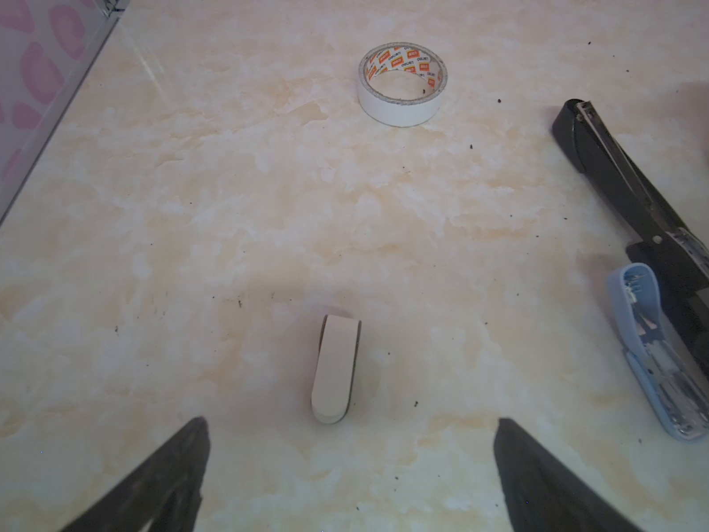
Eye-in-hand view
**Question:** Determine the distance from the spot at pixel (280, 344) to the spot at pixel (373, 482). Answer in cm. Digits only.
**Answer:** 10.6

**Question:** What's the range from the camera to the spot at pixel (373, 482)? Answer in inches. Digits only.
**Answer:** 7.5

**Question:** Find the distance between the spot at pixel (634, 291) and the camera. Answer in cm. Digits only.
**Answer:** 22.0

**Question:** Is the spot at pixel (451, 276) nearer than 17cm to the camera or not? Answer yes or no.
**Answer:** no

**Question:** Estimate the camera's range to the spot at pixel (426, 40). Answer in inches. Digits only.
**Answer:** 14.3

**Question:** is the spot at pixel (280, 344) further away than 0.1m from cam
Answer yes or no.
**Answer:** yes

